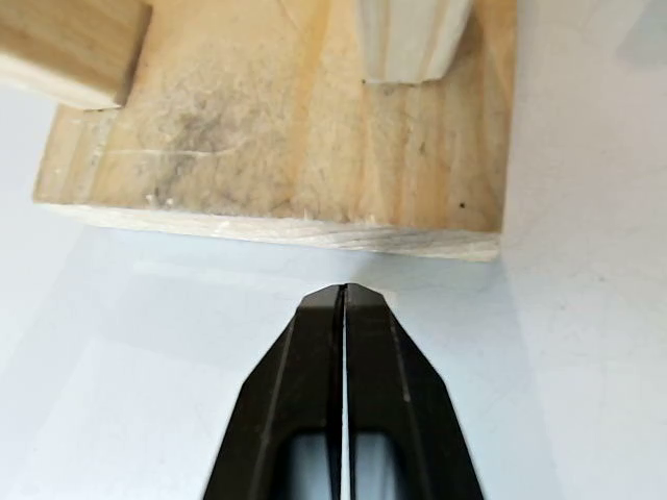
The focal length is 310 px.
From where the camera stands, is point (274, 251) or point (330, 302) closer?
point (330, 302)

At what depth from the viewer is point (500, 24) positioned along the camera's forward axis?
0.085 metres

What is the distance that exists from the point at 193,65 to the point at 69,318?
12.6cm

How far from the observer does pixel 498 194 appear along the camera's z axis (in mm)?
78

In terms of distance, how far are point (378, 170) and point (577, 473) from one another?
0.098 metres

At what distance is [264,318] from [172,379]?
4.6 centimetres

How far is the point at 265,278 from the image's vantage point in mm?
120

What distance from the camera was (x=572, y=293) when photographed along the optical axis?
9.2 centimetres

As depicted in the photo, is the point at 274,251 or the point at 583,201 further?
the point at 274,251

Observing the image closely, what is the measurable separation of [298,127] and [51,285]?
0.497 ft

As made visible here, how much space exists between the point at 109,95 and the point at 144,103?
12 mm

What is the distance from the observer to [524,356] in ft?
0.304

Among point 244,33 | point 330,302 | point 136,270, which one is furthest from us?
point 136,270

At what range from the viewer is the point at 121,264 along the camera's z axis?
0.145 m

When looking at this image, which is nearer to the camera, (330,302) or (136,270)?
(330,302)

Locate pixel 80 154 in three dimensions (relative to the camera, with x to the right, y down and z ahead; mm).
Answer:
(-102, -47, 125)

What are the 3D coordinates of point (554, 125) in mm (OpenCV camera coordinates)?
(68, -47, 101)

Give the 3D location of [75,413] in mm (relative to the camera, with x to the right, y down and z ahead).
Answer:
(-114, 60, 135)

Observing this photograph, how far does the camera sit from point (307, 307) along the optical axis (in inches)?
2.97

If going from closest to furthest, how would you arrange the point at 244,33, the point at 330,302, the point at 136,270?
the point at 330,302 < the point at 244,33 < the point at 136,270

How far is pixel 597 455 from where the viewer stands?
0.084 m

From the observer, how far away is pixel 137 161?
11.4cm

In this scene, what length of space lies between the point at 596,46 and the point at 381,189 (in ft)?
0.293
